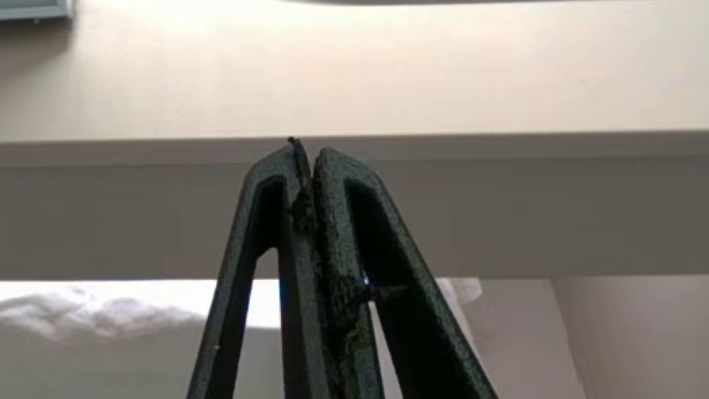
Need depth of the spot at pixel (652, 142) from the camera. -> 16.1 inches
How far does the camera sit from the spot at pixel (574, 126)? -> 15.9 inches
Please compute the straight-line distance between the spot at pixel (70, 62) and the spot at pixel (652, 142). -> 10.7 inches
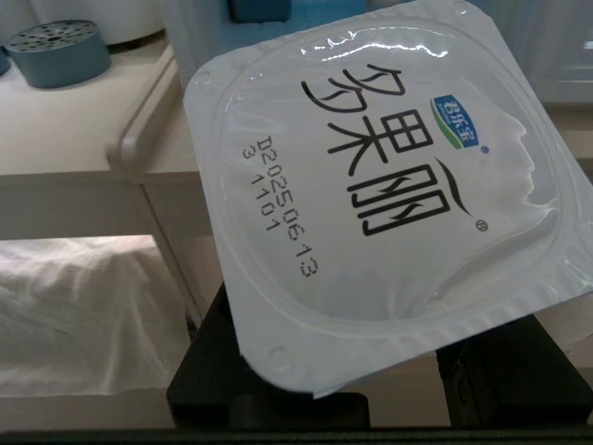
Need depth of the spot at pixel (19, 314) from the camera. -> 31.0 inches
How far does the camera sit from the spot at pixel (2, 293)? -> 30.6 inches
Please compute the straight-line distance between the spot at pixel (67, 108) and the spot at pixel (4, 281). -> 16.9 inches
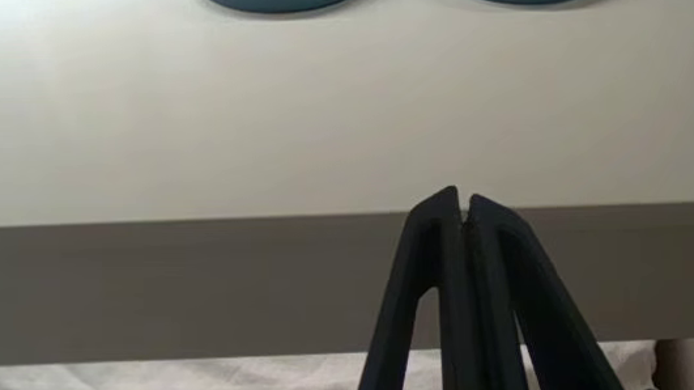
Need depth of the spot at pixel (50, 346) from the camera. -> 17.6 inches
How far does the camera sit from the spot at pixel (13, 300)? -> 16.5 inches
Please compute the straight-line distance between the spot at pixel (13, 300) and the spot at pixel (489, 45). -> 11.4 inches
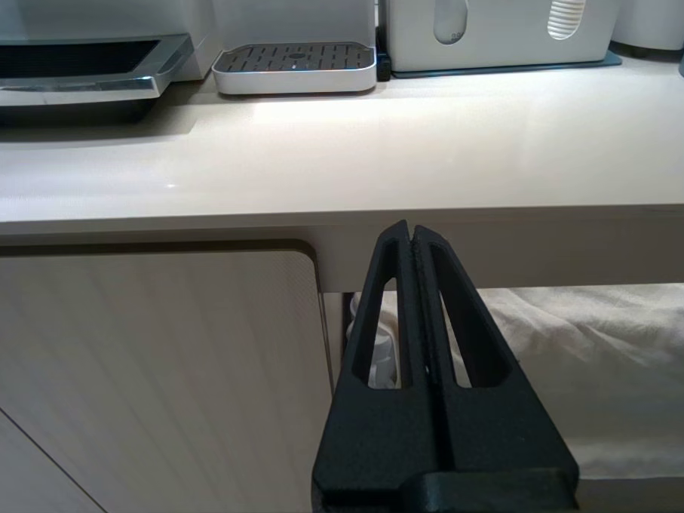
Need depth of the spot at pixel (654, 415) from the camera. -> 28.9 inches
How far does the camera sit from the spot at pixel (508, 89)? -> 22.6 inches
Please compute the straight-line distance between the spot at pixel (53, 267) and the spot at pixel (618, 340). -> 28.2 inches
